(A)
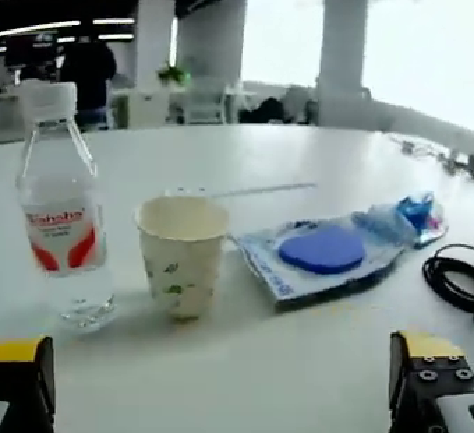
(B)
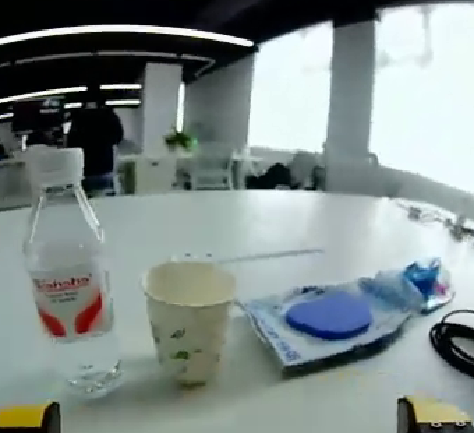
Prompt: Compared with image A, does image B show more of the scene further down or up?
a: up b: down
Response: a

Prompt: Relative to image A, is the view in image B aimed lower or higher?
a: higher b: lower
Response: a

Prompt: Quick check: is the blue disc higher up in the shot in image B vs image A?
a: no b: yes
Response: a

